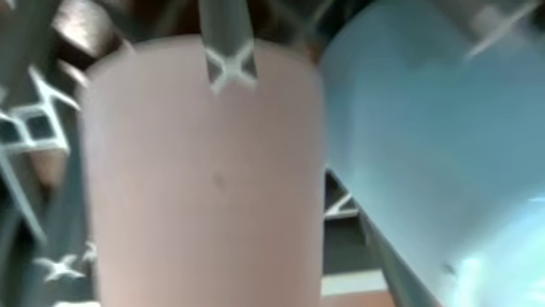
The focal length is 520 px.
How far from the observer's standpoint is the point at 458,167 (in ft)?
0.41

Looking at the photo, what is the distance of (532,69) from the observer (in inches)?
5.50

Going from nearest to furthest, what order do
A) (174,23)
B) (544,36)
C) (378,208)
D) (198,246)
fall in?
1. (198,246)
2. (378,208)
3. (174,23)
4. (544,36)

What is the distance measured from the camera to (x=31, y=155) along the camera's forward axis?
0.21m

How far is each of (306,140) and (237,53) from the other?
0.140 feet

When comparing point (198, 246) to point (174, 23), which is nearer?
point (198, 246)

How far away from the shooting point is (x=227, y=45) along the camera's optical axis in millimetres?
106

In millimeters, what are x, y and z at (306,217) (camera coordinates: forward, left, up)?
(137, -8, -17)

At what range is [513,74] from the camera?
0.452ft

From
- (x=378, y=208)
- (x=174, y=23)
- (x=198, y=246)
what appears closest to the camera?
(x=198, y=246)

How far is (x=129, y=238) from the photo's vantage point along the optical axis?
127 mm

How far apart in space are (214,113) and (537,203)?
0.07 meters

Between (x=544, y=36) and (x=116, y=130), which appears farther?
(x=544, y=36)

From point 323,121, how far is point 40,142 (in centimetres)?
11.6

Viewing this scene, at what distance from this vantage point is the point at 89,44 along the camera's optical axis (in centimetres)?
19.4

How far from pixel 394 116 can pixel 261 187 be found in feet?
0.14

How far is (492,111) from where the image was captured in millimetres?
130

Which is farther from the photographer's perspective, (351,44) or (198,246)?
(351,44)

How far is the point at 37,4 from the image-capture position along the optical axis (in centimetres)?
13.5

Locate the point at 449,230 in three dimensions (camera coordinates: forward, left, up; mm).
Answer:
(125, -40, -18)

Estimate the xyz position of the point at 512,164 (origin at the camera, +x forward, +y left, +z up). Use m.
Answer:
(0.121, -0.051, -0.003)

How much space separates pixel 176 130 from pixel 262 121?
21 millimetres

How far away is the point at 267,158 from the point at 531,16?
0.13 meters
